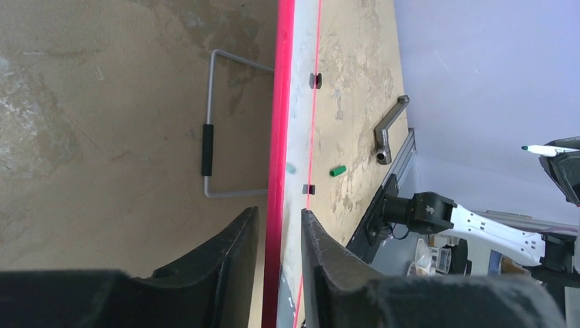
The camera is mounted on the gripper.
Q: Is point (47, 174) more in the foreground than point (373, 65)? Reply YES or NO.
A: YES
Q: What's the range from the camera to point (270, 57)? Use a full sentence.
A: The camera is separated from point (270, 57) by 14.5 inches.
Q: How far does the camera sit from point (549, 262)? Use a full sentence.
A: Measured from the camera, point (549, 262) is 22.3 inches away.
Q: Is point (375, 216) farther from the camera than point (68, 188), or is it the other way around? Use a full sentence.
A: Out of point (375, 216) and point (68, 188), the one further from the camera is point (375, 216).
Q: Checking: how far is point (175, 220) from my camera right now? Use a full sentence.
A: Point (175, 220) is at a depth of 11.1 inches.
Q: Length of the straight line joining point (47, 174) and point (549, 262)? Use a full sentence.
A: Measured point to point, point (47, 174) and point (549, 262) are 30.9 inches apart.
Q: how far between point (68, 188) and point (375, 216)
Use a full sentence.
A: The distance from point (68, 188) to point (375, 216) is 23.3 inches.
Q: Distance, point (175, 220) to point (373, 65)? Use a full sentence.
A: As the crow flies, point (175, 220) to point (373, 65) is 20.3 inches.
